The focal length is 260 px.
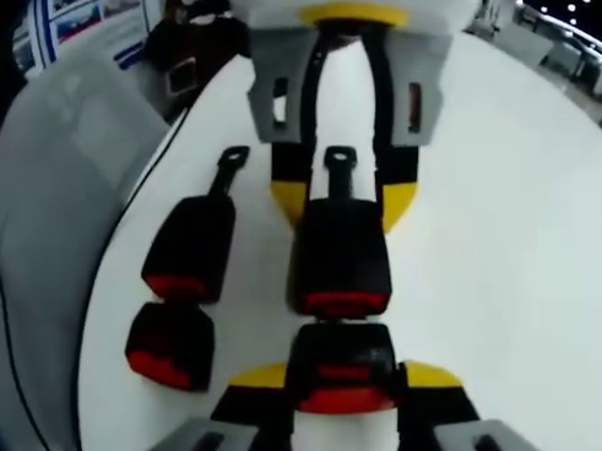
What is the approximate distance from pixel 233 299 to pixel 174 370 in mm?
64

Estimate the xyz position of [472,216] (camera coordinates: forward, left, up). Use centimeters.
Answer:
(19.2, -14.9, 1.1)

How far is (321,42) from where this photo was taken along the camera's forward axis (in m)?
0.107

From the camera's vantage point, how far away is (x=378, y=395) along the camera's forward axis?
0.102 meters

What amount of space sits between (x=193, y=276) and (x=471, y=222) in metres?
0.218

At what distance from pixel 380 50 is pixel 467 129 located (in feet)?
0.863

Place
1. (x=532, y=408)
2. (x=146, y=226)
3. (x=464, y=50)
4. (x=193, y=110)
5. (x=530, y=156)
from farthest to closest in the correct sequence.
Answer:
(x=464, y=50) → (x=193, y=110) → (x=530, y=156) → (x=146, y=226) → (x=532, y=408)

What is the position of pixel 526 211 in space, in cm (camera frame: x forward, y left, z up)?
(19.2, -22.9, 2.1)

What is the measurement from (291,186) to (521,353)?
0.657ft

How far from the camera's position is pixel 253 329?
0.153 meters

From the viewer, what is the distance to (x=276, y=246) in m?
0.188

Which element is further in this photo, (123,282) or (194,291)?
(123,282)

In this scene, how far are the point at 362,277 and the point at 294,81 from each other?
0.358 feet

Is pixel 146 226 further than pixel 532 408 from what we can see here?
Yes

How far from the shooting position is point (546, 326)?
0.123 m

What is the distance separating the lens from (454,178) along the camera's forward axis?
221 mm

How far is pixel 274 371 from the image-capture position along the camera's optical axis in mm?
97

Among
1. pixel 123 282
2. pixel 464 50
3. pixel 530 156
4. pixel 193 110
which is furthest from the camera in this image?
pixel 464 50

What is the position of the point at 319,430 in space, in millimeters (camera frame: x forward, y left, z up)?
(112, -6, -114)

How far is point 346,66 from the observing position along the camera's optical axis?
415 mm

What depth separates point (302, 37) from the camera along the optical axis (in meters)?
0.099

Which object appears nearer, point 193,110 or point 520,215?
point 520,215

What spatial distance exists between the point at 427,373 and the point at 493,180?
0.234 m
